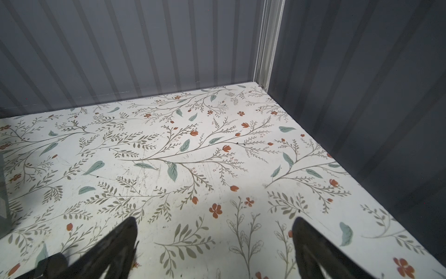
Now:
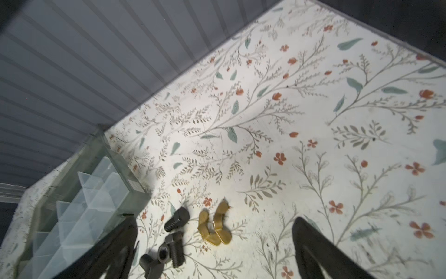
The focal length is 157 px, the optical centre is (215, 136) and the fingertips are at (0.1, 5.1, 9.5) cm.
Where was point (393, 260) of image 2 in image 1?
out of view
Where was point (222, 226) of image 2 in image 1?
out of view
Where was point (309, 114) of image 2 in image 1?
[251, 173]
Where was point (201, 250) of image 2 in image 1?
out of view
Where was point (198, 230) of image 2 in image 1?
out of view
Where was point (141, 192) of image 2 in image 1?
[2, 217]
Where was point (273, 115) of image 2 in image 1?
[219, 164]
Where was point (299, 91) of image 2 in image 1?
[246, 150]
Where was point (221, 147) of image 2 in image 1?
[155, 181]
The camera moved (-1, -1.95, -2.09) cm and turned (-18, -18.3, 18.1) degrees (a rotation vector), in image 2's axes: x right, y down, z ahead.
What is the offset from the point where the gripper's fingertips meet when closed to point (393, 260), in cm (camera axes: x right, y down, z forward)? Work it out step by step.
In image 1: out of view, so can't triangulate
Depth by eye ≈ 14.3 cm
Right of the camera ≈ 16.2 cm
Down from the camera ≈ 10.5 cm
Offset = (right, down, depth) - fingertips = (16.2, 10.5, 14.3) - (0.1, 5.1, 9.5) = (16.1, 5.4, 4.8) cm
Between the fingers? no
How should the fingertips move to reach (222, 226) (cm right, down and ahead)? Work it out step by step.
In image 1: out of view, so can't triangulate
Depth by eye ≈ 21.8 cm
Right of the camera ≈ 0.9 cm
Down from the camera ≈ 11.6 cm
Offset = (right, down, depth) - fingertips = (0.9, 11.6, 21.8) - (0.1, 5.1, 9.5) = (0.8, 6.5, 12.3) cm
Between the fingers? no
